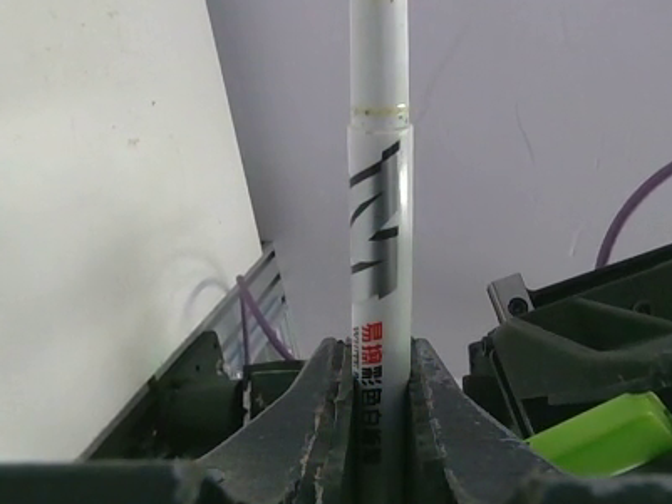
- sideways alignment to the lime green-capped marker at (629, 431): 4.3cm to the right
